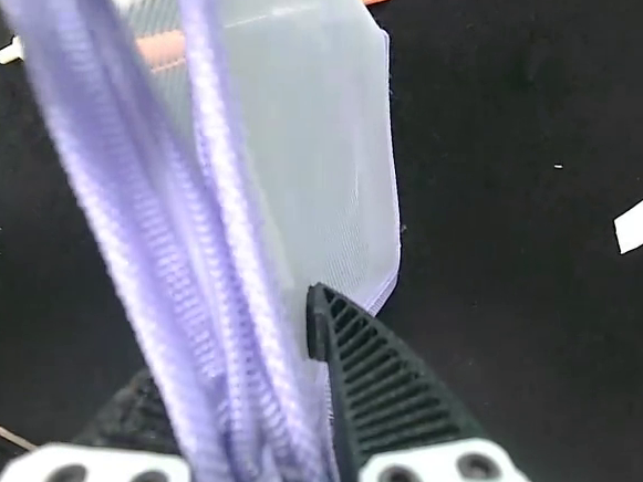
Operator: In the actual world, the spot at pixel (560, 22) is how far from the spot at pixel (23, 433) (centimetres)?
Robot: 35.3 centimetres
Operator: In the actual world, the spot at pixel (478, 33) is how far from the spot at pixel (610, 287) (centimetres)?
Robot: 15.5 centimetres
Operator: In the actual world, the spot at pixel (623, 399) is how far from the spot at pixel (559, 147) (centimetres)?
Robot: 14.8 centimetres
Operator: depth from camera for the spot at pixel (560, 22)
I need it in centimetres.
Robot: 25.8 centimetres
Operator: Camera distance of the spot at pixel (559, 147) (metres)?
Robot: 0.267 metres
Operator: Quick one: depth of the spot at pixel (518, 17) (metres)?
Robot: 0.256 metres
